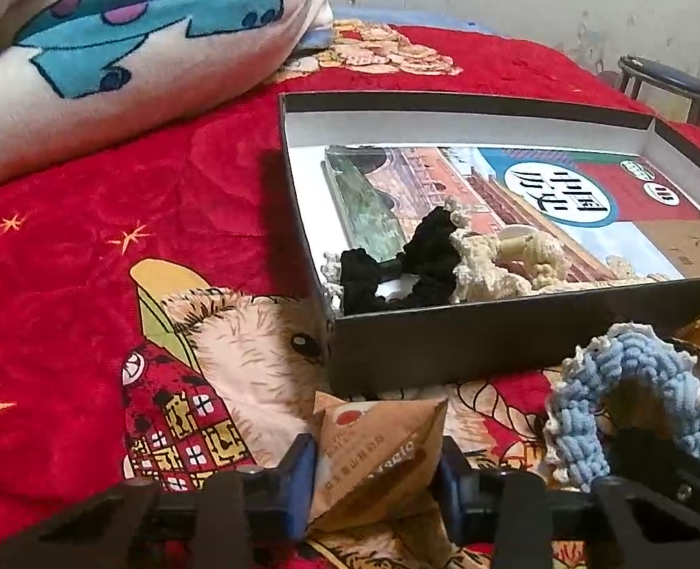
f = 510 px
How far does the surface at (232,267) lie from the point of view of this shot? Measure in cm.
Its depth is about 24.2 cm.

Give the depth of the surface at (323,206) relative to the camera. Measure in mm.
Maybe 280 mm.

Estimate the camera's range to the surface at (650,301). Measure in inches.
About 7.3 in from the camera.

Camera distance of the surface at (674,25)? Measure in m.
Maybe 1.412 m.

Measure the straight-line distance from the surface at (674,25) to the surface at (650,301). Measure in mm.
Best guess: 1883 mm.

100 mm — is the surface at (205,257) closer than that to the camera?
No.

